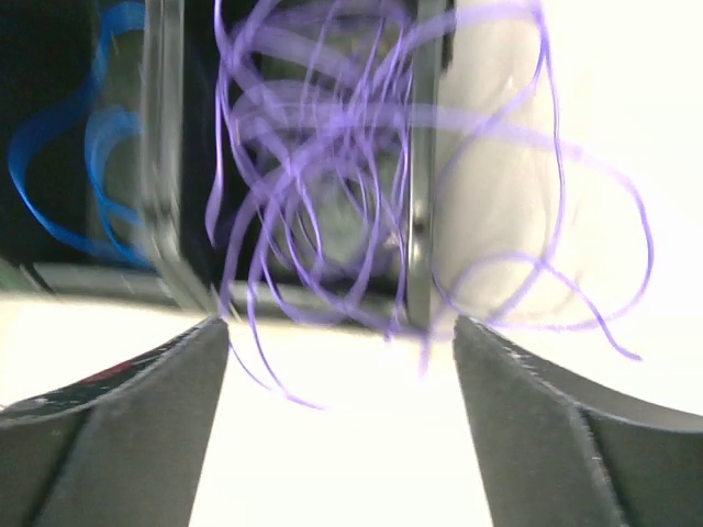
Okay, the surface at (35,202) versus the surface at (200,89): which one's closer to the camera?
The surface at (200,89).
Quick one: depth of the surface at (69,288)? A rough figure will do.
0.25 m.
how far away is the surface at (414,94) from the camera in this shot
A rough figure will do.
0.16 m.
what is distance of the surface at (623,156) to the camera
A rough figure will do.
0.22 m.
